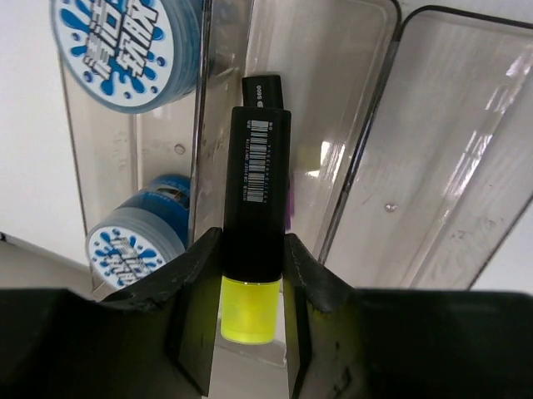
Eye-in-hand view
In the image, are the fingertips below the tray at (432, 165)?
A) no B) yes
B
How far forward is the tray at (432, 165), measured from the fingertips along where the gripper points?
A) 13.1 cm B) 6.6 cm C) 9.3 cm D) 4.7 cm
B
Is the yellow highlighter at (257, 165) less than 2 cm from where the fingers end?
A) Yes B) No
B
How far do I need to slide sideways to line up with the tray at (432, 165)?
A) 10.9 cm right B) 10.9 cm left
A
